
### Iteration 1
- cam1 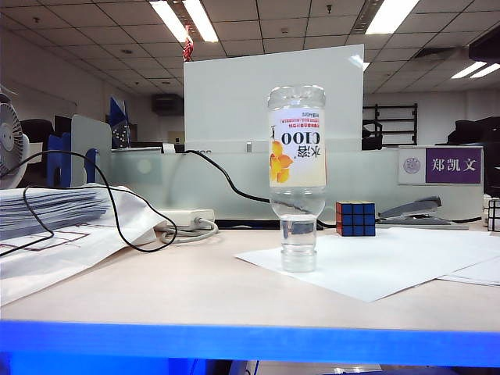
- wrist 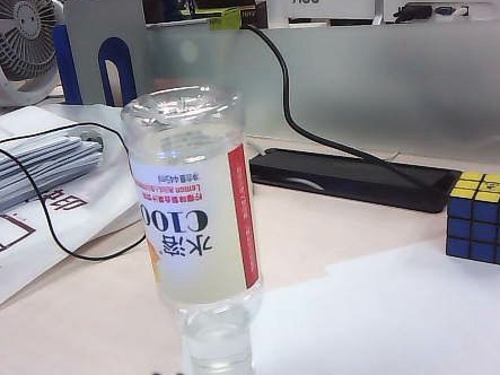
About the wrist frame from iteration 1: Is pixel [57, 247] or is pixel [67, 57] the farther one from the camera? pixel [67, 57]
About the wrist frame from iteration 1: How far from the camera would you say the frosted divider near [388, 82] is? around 66.9 cm

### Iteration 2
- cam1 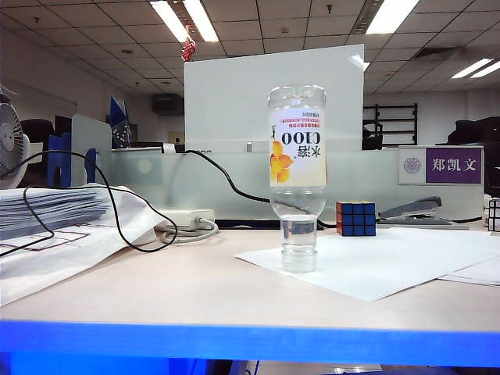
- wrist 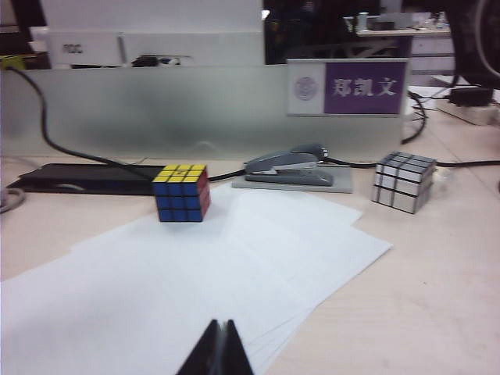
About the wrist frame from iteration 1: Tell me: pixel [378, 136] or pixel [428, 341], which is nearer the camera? pixel [428, 341]
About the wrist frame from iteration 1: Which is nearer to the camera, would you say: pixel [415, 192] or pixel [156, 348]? pixel [156, 348]
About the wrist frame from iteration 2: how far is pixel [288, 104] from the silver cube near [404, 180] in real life around 23.0 cm
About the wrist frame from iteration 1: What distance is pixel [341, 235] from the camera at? around 51.4 cm
